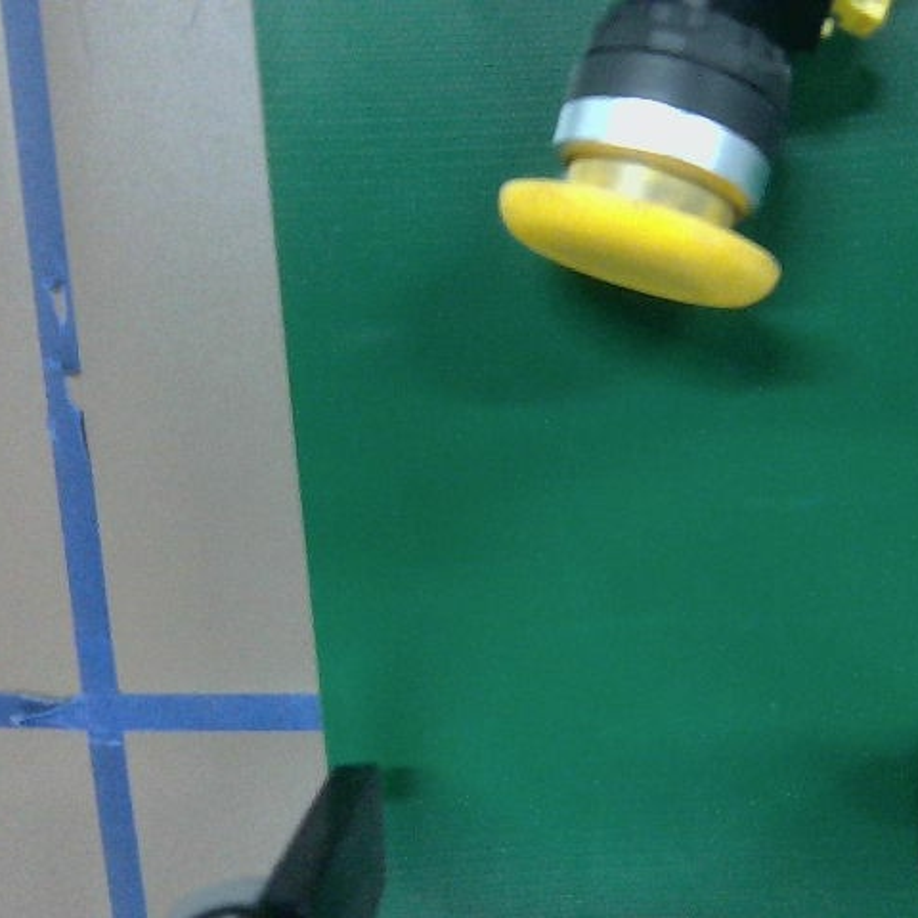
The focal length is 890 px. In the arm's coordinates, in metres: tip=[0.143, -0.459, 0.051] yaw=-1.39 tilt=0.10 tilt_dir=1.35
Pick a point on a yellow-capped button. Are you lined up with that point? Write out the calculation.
Yellow-capped button: pixel (645, 247)
Where the gripper would land: (645, 779)
Gap right in the image ≈ 0.003 m
Gap up in the image ≈ 0.089 m
Image right, in the arm's axes = (cos(yaw), sin(yaw)) = (cos(-1.39), sin(-1.39)) = (0.180, -0.984)
Image up, in the arm's axes = (-sin(yaw), cos(yaw)) = (0.984, 0.180)
Move = gap right · image right + gap up · image up = 0.003 · (0.180, -0.984) + 0.089 · (0.984, 0.180) = (0.088, 0.013) m
Goal = tip + move = (0.143, -0.459) + (0.088, 0.013) = (0.231, -0.446) m
Distance to move = √(0.088² + 0.013²) = 0.089 m
Lined up (within 0.02 m)? 0.089 ≥ 0.02, so no
